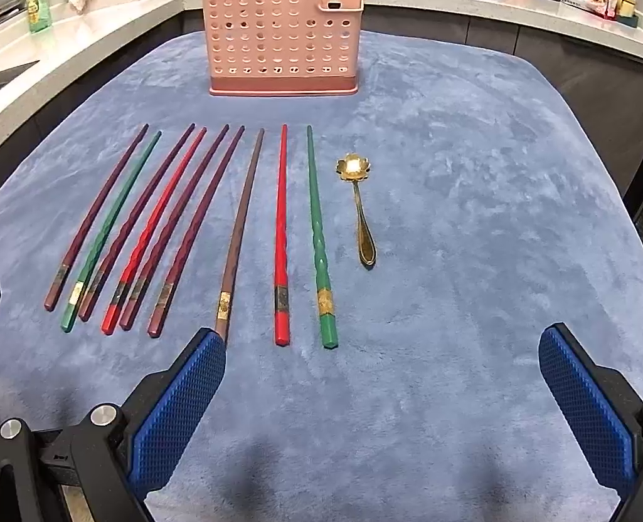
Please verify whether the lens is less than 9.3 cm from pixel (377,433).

no

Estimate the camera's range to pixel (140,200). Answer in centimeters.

30.7

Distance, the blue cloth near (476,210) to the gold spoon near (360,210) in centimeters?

9.5

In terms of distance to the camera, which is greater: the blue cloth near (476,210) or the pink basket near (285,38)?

pink basket

